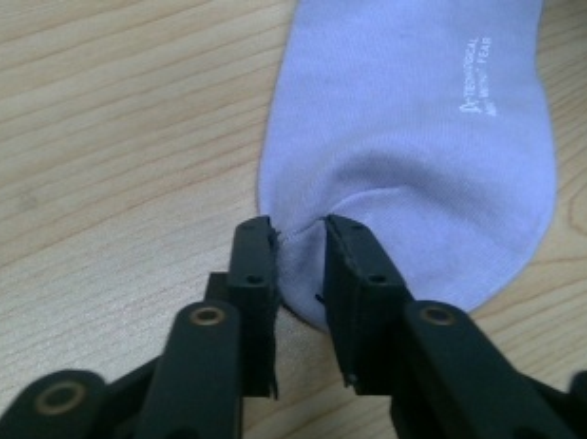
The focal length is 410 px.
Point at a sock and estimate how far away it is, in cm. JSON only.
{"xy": [409, 139], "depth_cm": 9.9}
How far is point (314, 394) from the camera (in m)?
0.104
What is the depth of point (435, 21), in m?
0.138
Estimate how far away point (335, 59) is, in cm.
12.3
